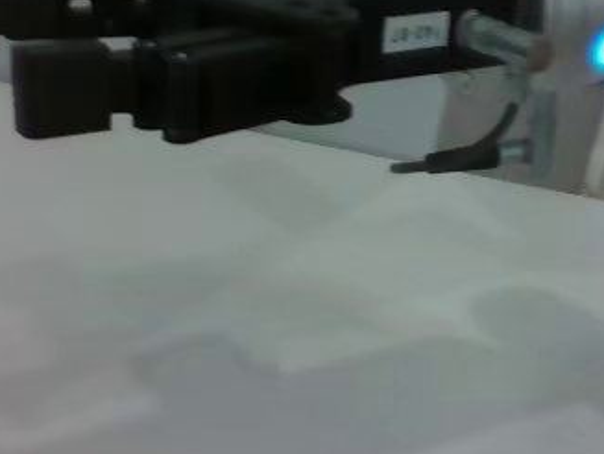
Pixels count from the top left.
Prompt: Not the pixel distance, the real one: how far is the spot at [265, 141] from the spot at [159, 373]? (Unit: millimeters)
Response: 245 mm.

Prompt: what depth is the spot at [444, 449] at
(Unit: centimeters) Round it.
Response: 41 cm.

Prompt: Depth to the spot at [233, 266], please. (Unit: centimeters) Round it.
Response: 50 cm.

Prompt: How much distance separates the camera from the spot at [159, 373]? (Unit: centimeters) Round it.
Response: 42 cm.

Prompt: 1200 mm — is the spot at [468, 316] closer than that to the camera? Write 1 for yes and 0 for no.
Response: 1

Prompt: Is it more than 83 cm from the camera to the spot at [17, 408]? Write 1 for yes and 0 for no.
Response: 0

